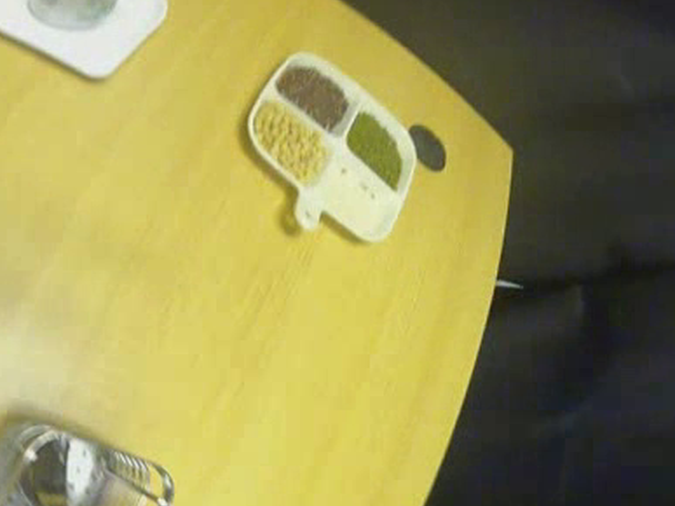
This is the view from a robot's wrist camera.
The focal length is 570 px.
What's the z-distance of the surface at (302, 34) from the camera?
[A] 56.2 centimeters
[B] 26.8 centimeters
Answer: A
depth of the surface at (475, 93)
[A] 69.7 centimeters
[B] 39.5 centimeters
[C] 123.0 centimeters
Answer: A
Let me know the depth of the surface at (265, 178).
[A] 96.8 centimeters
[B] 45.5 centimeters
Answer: B
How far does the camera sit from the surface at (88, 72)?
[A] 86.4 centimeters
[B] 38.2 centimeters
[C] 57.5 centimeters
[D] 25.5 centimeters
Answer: B
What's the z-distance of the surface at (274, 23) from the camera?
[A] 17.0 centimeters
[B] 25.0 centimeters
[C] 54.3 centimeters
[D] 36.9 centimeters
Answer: C
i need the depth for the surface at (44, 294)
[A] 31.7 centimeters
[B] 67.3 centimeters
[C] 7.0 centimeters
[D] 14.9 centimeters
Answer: A
